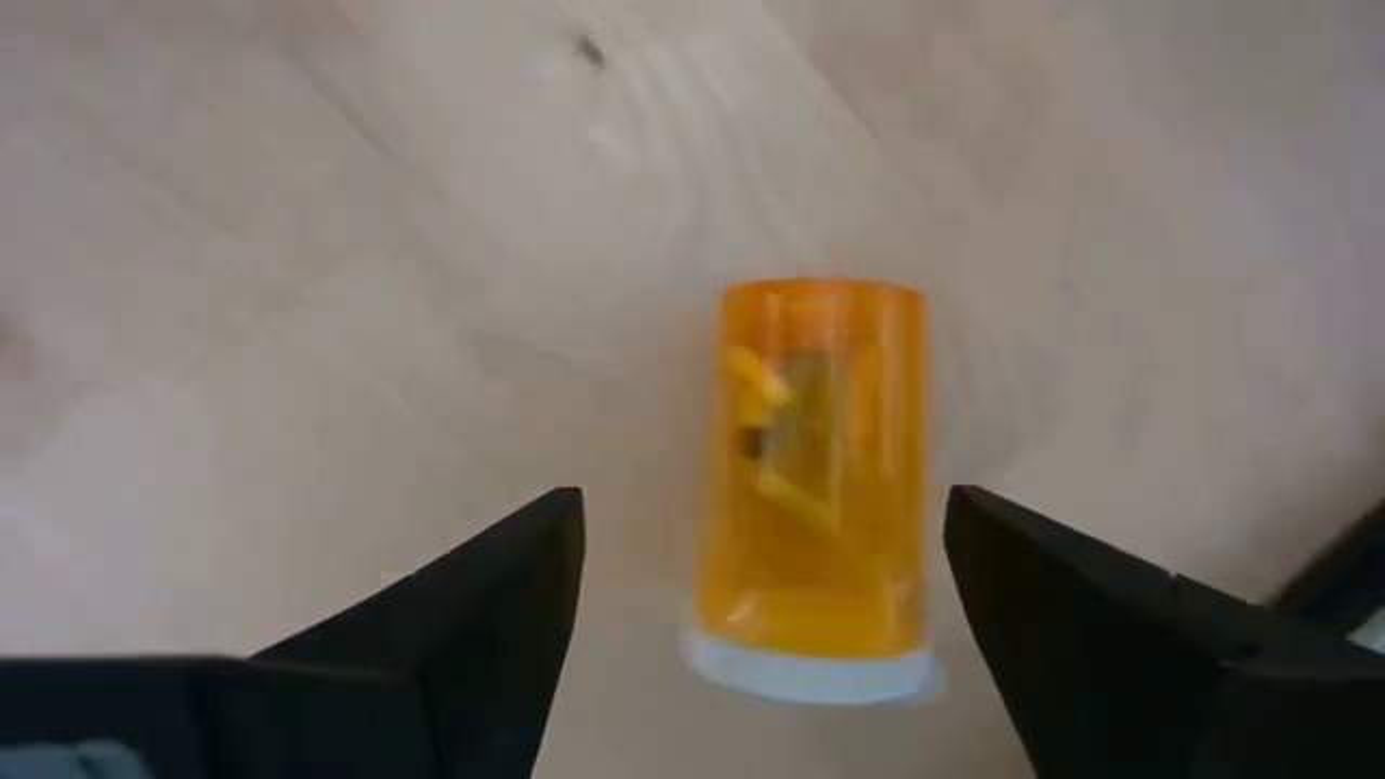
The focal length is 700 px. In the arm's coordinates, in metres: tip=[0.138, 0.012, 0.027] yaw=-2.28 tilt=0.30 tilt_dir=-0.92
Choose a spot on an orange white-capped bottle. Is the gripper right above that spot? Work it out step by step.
Orange white-capped bottle: at (810, 628)
Going straight down, the gripper lands at: (748, 489)
Offset right in the image: about 0.011 m
Offset up in the image: about -0.025 m
Image right, in the arm's axes = (cos(yaw), sin(yaw)) = (cos(-2.28), sin(-2.28)) = (-0.651, -0.759)
Image up, in the arm's axes = (-sin(yaw), cos(yaw)) = (0.759, -0.651)
Move = offset right * image right + offset up * image up = 0.011 * (-0.651, -0.759) + (-0.025) * (0.759, -0.651) = (-0.026, 0.008) m
New position = tip + move = (0.138, 0.012) + (-0.026, 0.008) = (0.112, 0.020) m
Distance to move = sqrt((-0.026)^2 + 0.008^2) = 0.027 m
Lined up (within 0.02 m)? 0.027 >= 0.02, so no
